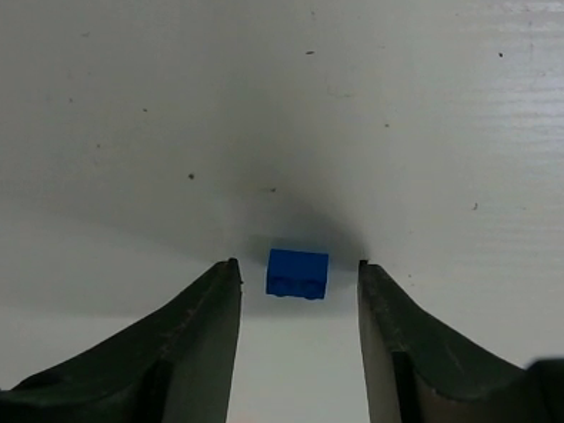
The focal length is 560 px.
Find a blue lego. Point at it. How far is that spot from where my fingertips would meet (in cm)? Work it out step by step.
Where the fingertips would meet: at (296, 273), depth: about 14.9 cm
Blue lego: at (296, 273), depth: about 14.7 cm
Forward = object depth - fingertip depth = 14.7 - 14.9 = -0.2 cm
Right of the fingertips: about 0.0 cm
Down from the fingertips: about 0.0 cm
Straight-line distance = sqrt(forward^2 + right^2 + down^2) = sqrt((-0.2)^2 + 0.0^2 + 0.0^2) = 0.2 cm
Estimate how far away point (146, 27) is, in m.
0.113
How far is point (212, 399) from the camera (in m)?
0.108
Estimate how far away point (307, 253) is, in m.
0.150
